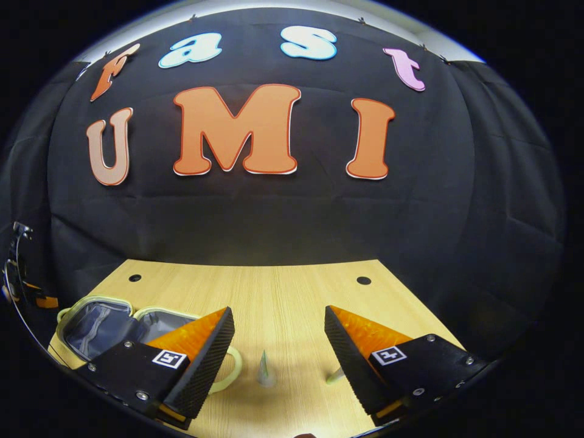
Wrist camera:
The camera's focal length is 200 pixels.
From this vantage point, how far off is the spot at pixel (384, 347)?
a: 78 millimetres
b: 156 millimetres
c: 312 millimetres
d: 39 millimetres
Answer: a
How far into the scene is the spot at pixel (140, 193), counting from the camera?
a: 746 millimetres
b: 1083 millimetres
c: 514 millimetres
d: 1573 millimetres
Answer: c
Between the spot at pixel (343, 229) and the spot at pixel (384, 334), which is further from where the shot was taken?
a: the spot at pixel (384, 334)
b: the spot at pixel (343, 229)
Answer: b
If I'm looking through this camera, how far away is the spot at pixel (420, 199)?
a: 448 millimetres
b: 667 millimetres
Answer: b
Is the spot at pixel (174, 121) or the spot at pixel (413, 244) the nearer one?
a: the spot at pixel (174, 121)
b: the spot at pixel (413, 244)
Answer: a
